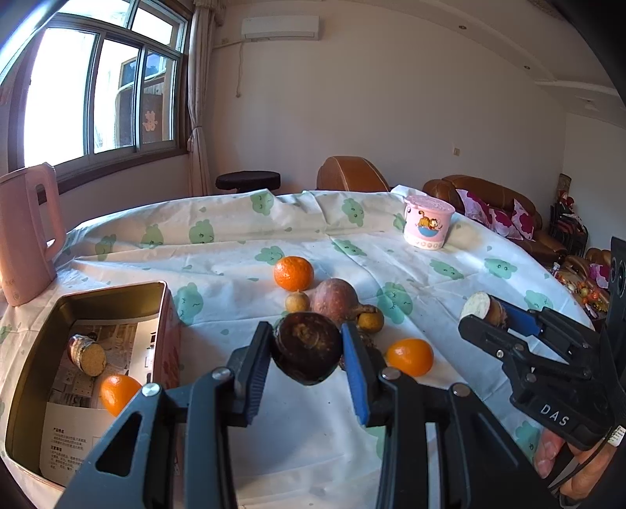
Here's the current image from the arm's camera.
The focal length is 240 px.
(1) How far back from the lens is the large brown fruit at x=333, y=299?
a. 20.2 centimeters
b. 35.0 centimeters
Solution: a.
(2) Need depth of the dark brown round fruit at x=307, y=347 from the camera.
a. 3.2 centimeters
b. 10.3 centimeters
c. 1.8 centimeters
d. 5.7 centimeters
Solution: b.
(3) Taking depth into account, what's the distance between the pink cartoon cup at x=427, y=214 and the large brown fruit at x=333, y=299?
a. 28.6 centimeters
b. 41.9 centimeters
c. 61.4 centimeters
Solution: a.
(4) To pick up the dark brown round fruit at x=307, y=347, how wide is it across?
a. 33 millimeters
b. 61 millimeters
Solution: a.
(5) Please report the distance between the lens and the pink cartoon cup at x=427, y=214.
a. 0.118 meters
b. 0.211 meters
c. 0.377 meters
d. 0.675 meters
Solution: c.
